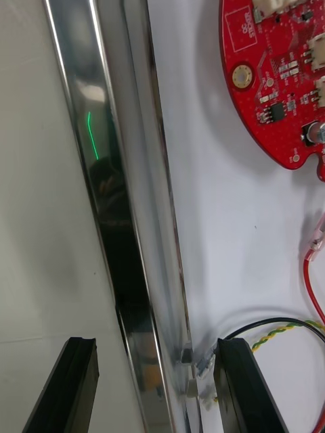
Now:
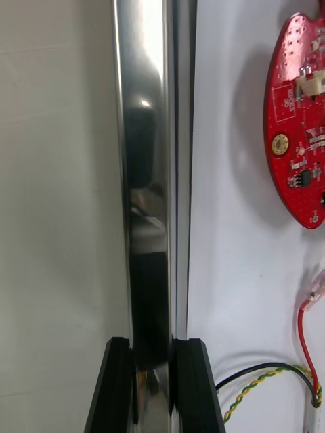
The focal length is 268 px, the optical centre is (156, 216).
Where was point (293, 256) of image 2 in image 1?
[289, 203]
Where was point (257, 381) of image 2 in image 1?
[267, 337]
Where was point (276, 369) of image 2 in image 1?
[287, 324]
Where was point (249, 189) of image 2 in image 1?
[229, 134]
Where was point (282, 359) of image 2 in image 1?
[291, 314]
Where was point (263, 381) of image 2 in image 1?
[274, 337]
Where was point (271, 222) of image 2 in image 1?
[259, 168]
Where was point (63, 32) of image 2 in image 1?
out of view
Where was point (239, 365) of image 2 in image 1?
[245, 320]
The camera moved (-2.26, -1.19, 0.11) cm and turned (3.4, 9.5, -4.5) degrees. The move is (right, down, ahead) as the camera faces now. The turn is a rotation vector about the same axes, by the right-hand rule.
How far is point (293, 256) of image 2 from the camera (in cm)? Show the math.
Match in image 1: (289, 203)
Lens distortion: small
Without the rotation = (289, 203) rotated by (-3.4, -9.5, 4.5) degrees = (237, 227)
Shift in x = 237 − 293 = -56 px
Pixels from centre = 237 − 156 = 81 px
Depth = (focal length × move right − pixels from centre × move ahead) / shift = (268 × (-2.26) − 81 × 0.11) / (-56) = (-605.68 − 8.91) / (-56) = -614.59 / (-56) = 11.0 cm
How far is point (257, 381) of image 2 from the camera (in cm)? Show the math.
Match in image 1: (267, 337)
Lens distortion: small
Without the rotation = (267, 337) rotated by (-3.4, -9.5, 4.5) degrees = (210, 357)
Shift in x = 210 − 257 = -47 px
Pixels from centre = 210 − 156 = 54 px
Depth = (focal length × move right − pixels from centre × move ahead) / shift = (268 × (-2.26) − 54 × 0.11) / (-47) = (-605.68 − 5.94) / (-47) = -611.62 / (-47) = 13.0 cm
